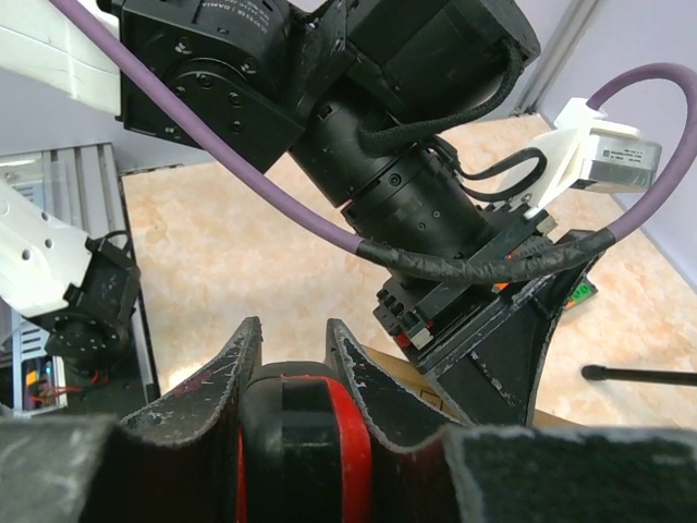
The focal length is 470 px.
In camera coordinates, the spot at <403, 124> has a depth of 206 mm.
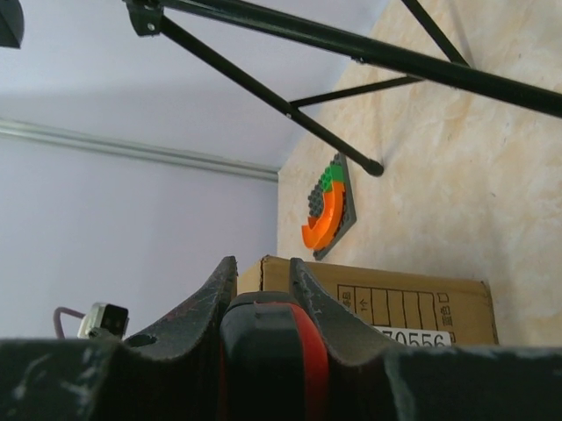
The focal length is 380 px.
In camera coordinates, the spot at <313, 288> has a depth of 112 mm.
